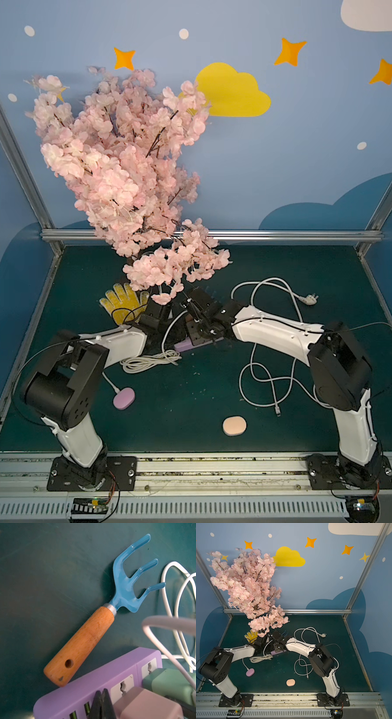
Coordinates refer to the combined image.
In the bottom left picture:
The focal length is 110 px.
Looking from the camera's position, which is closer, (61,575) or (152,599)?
(61,575)

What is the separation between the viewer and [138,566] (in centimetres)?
16.9

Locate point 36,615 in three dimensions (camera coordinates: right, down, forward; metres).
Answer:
(-0.052, -0.004, 0.094)

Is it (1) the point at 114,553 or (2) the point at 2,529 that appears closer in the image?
(2) the point at 2,529

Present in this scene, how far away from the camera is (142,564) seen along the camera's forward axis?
0.572 feet

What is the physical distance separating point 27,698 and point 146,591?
0.601 ft

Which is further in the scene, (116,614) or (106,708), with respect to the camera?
(116,614)

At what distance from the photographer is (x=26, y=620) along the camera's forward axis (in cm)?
9.0

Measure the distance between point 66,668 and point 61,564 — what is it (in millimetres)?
88

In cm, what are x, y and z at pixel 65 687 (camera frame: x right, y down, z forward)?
(-3.0, 5.7, 9.8)

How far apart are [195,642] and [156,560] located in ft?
0.902

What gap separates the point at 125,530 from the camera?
154mm

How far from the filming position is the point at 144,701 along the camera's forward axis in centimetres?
9.1

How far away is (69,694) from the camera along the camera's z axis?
87mm

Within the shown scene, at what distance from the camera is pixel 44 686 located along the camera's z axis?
9.5 cm

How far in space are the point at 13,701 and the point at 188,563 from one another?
399 millimetres

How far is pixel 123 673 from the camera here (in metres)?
0.104

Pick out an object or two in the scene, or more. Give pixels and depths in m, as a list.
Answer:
- blue hand rake [82, 640]: 0.096 m
